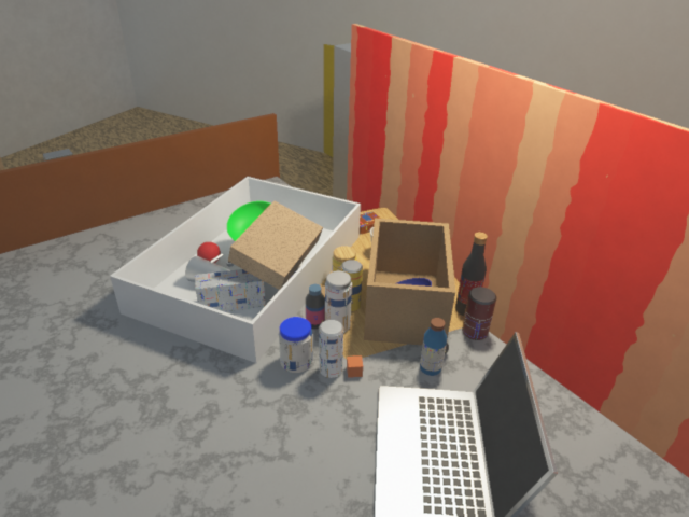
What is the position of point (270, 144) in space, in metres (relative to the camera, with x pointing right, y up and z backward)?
(-0.266, 0.411, -1.938)

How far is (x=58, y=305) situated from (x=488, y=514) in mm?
1135

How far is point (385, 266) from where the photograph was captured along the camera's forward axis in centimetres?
152.3

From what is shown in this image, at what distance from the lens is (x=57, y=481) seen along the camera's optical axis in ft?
3.235

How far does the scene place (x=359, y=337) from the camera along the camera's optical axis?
1.311 meters

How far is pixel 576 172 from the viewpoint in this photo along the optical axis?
1381 mm

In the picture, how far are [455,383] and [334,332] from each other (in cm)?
30.7

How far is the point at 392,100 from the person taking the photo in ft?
6.157

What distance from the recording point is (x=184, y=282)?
1.471 m

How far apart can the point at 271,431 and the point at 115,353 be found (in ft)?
1.438

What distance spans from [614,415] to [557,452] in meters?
0.609

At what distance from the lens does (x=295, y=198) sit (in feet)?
5.587

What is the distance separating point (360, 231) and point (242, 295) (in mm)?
490

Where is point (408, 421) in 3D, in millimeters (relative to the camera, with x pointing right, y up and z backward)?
(132, -335, -1093)

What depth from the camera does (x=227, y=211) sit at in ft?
5.516

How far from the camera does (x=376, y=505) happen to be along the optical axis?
94.4 cm

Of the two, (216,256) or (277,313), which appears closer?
(277,313)

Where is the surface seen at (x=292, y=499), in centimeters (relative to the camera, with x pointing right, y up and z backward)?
(-9.4, -43.4, -96.4)

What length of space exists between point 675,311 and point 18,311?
163.1 cm
